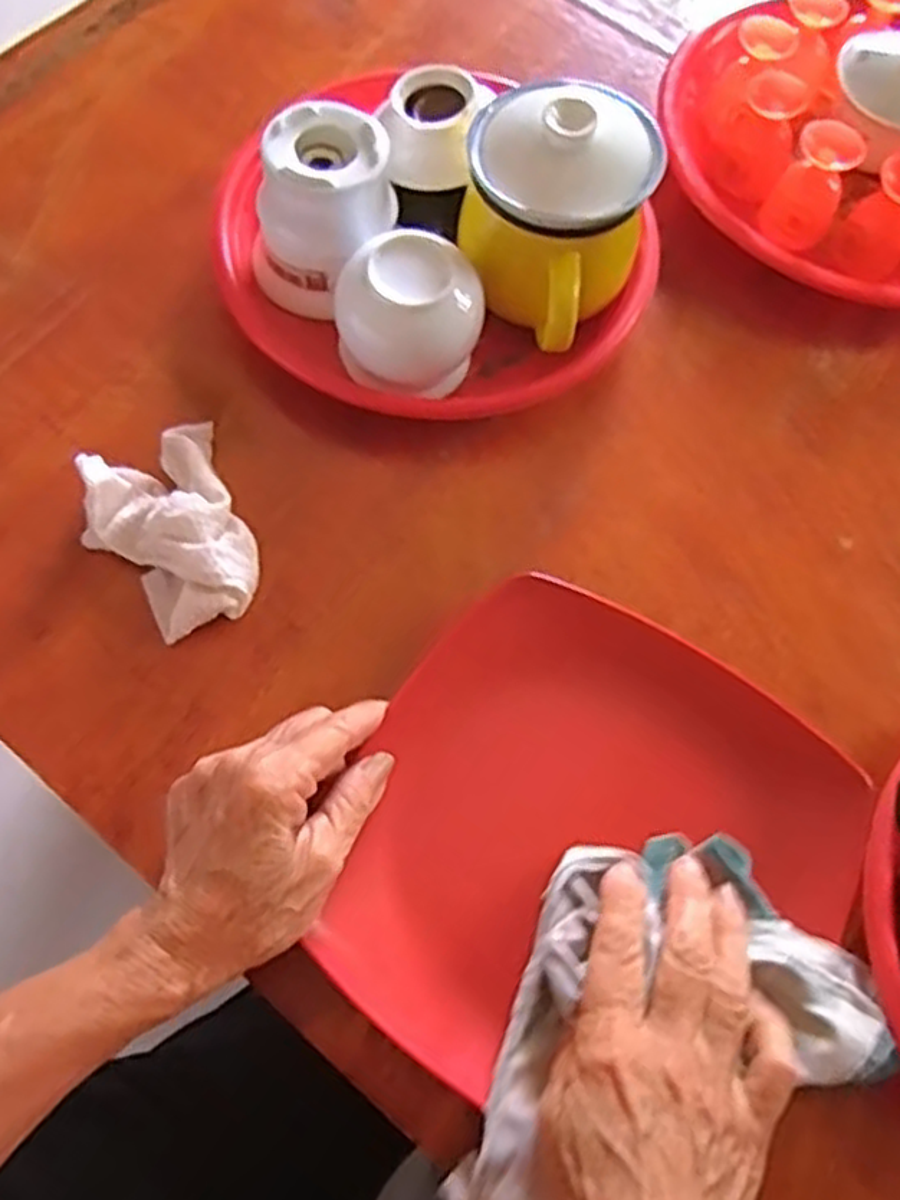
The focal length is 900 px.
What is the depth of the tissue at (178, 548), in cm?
43.0
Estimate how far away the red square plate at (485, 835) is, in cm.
38.7
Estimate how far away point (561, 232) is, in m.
0.421
